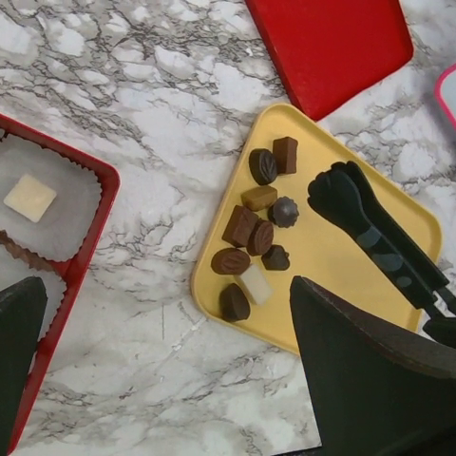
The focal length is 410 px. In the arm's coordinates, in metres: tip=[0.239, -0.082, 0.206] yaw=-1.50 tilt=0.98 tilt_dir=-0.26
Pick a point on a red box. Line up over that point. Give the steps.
Red box: at (101, 185)
Spot straight below the gripper: (79, 266)
Error right in the image ≈ 0.022 m
Error up in the image ≈ 0.061 m
Image right, in the arm's axes = (cos(yaw), sin(yaw)) = (cos(-1.50), sin(-1.50)) = (0.071, -0.997)
Image up, in the arm's axes = (-sin(yaw), cos(yaw)) = (0.997, 0.071)
Move = error right × image right + error up × image up = 0.022 × (0.071, -0.997) + 0.061 × (0.997, 0.071) = (0.062, -0.018) m
New position = tip + move = (0.239, -0.082) + (0.062, -0.018) = (0.301, -0.100) m
Distance to move = √(0.062² + (-0.018)²) = 0.065 m
Lined up already (within 0.02 m)? 0.065 ≥ 0.02, so no
